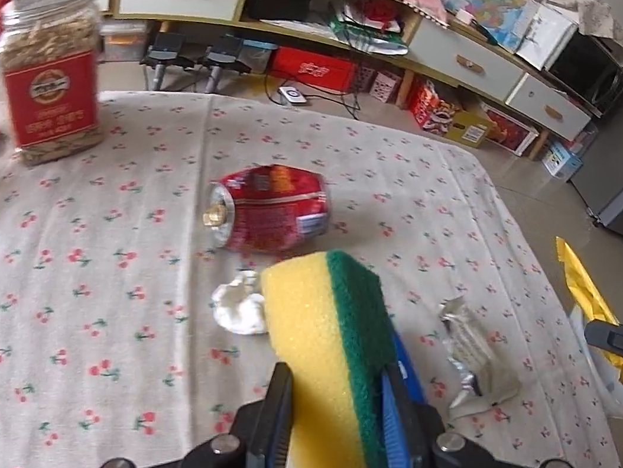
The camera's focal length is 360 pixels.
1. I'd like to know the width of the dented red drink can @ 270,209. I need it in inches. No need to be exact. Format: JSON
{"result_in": 3}
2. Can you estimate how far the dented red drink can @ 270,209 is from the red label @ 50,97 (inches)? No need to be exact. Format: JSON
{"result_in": 8}
